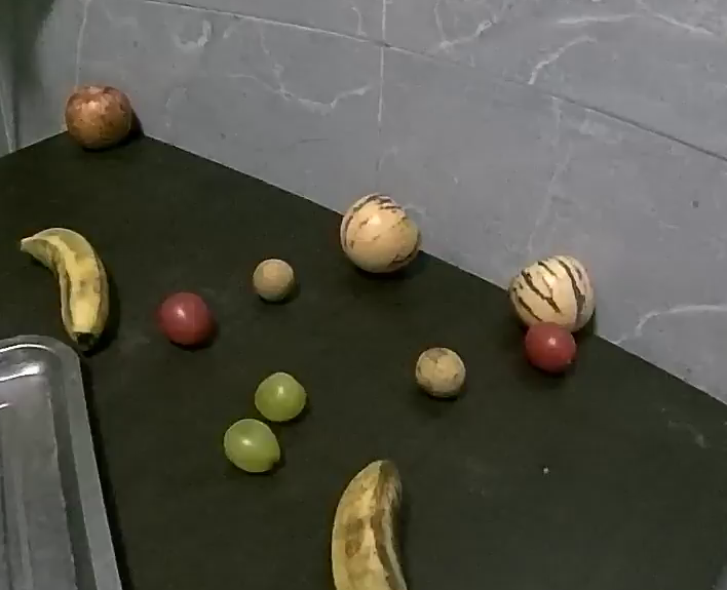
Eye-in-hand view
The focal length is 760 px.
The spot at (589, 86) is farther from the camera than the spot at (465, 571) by 9.1 centimeters.
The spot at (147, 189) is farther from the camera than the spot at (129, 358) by 18.2 centimeters.
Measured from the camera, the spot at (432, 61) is 49.1 centimeters away.
